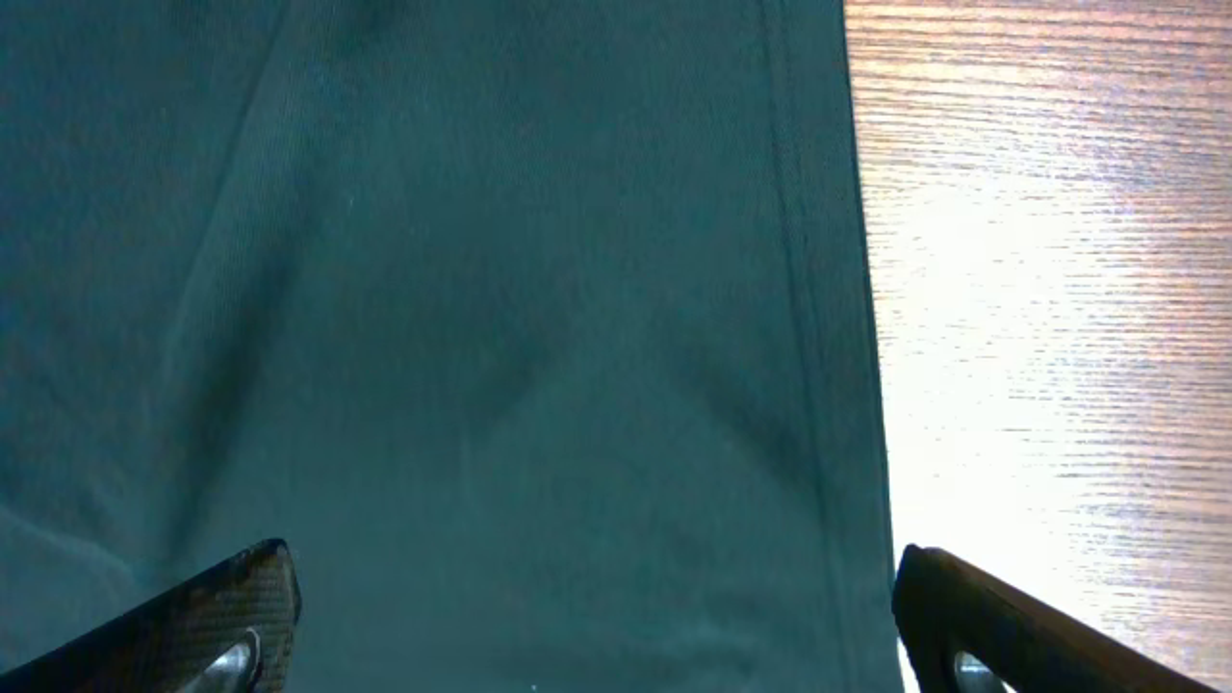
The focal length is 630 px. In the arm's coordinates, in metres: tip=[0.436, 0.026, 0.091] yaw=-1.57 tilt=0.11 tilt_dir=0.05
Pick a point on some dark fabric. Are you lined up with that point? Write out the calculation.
Dark fabric: at (437, 314)
Where the gripper would land: (613, 356)
Gap right in the picture ≈ -0.054 m
Gap up in the picture ≈ 0.012 m
Picture right, in the arm's axes = (cos(yaw), sin(yaw)) = (cos(-1.57), sin(-1.57)) = (0.001, -1.000)
Picture up, in the arm's axes = (-sin(yaw), cos(yaw)) = (1.000, 0.001)
Move = gap right × picture right + gap up × picture up = -0.054 × (0.001, -1.000) + 0.012 × (1.000, 0.001) = (0.012, 0.054) m
Target = tip + move = (0.436, 0.026) + (0.012, 0.054) = (0.448, 0.080) m
Length of the move = √(0.012² + 0.054²) = 0.055 m
Lined up (within 0.02 m)? 0.055 ≥ 0.02, so no
